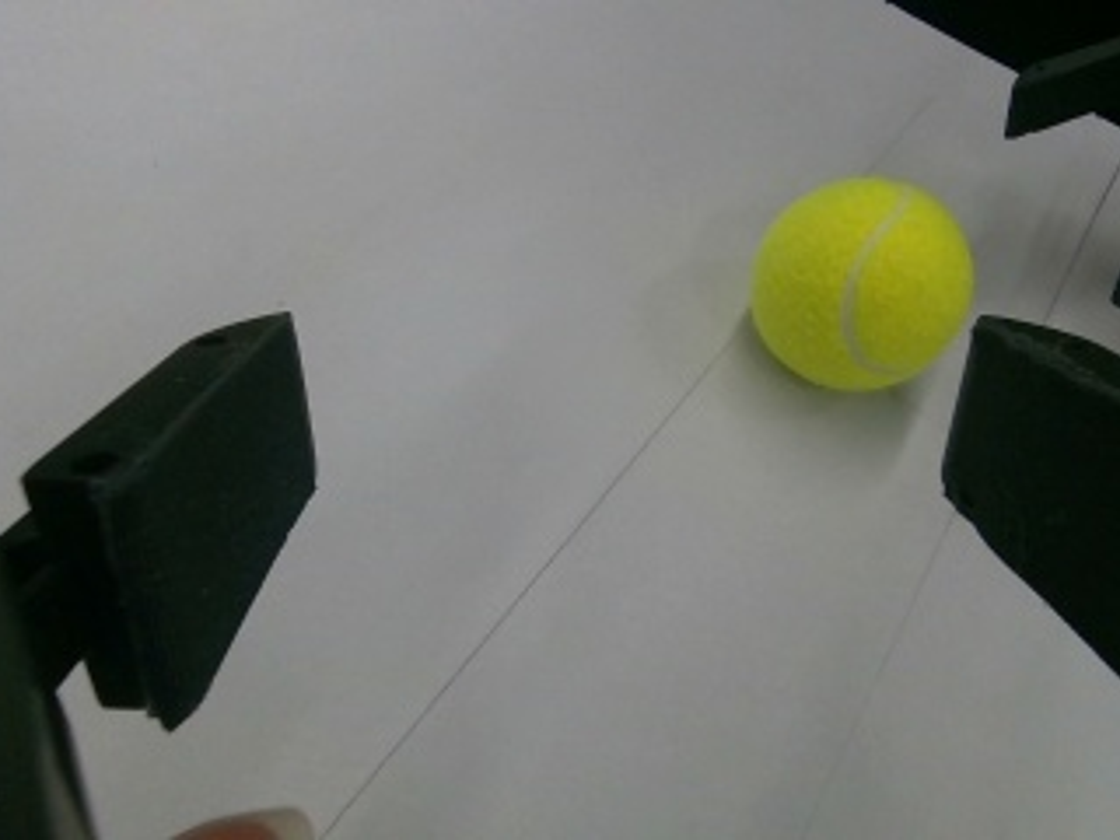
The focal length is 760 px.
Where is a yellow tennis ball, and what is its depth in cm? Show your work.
Pixel: (862, 288)
Edges: (754, 285), (971, 285)
Size in the image = 971 - 754 = 217 px
Real size ~ 6.2 cm
Distance from the camera = focal length * real size / size in the image = 760 * 6.2 / 217 = 21.7 cm
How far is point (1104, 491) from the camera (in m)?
0.075
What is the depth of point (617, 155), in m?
0.306
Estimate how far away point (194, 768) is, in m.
0.168
